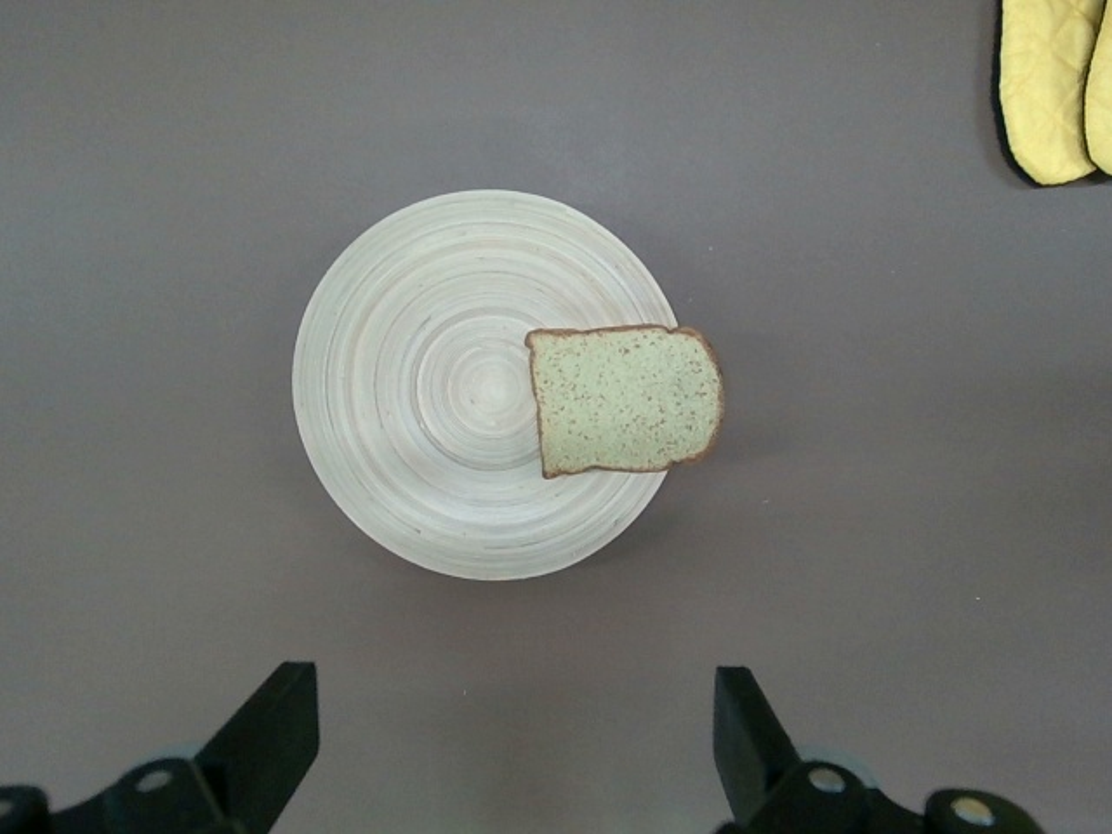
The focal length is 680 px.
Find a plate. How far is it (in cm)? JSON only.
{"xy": [414, 407], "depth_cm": 54.0}
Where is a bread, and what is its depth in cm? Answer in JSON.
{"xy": [631, 400], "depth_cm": 49.8}
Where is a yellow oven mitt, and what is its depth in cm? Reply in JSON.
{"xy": [1048, 35], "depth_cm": 47.9}
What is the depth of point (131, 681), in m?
0.595
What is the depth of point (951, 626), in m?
0.587
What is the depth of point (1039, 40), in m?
0.480
